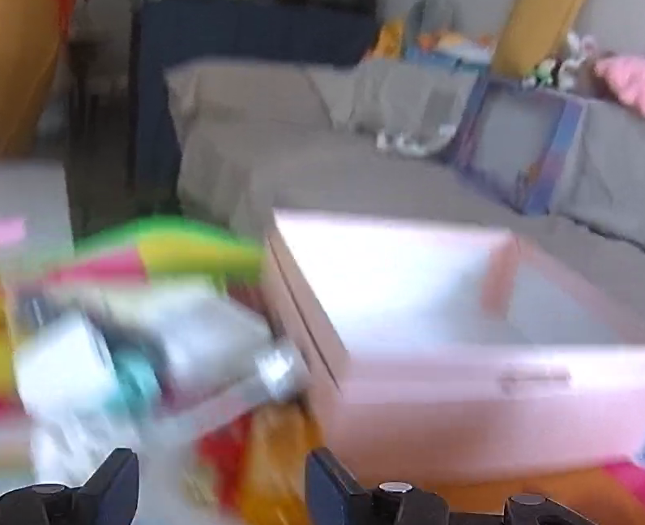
i need the depth for the box at column 484, row 404
Answer:
~0.263 meters
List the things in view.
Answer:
An open pink box, a pile of mixed items, a sofa, a blue-purple framed box, soft toys and dark gripper parts.
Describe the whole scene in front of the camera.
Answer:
An open, empty pink box with a white interior sits on a colourful surface, next to a blurry heap of mixed items in white, teal, green, yellow and red. Behind it is a grey-beige sofa with a blue-purple framed box, some soft toys and other odds and ends on it. Dark gripper parts show along the bottom edge.
Measure the straight-line distance from the box at column 484, row 404 to the spot at pixel column 587, row 509.
Answer:
~0.082 meters
whether the spot at pixel column 202, row 441 is farther from the viewer than the spot at pixel column 215, row 328
Yes or no?
Answer:
no
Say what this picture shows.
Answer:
It shows an open pink box beside a blurry pile of assorted items, with a cluttered grey-beige sofa in the background.
